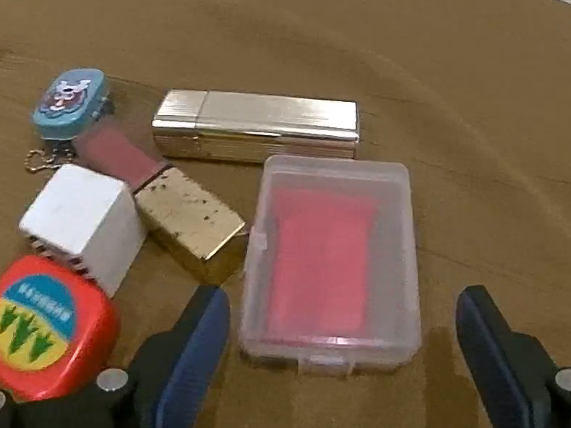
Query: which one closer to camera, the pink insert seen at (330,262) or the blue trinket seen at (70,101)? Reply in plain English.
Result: Between the pink insert seen at (330,262) and the blue trinket seen at (70,101), the one that comes first in depth is the pink insert.
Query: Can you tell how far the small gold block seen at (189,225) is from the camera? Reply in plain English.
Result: Relative to the camera, the small gold block seen at (189,225) sits at a depth of 5 inches.
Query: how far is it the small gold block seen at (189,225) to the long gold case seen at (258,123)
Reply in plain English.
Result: Taking depth into account, the small gold block seen at (189,225) and the long gold case seen at (258,123) are 2 inches apart.
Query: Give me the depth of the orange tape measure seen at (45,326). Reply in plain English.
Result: The camera is separated from the orange tape measure seen at (45,326) by 4 inches.
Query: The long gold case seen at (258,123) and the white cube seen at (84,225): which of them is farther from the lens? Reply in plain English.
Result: In terms of distance to the camera, between the long gold case seen at (258,123) and the white cube seen at (84,225) the larger belongs to the long gold case.
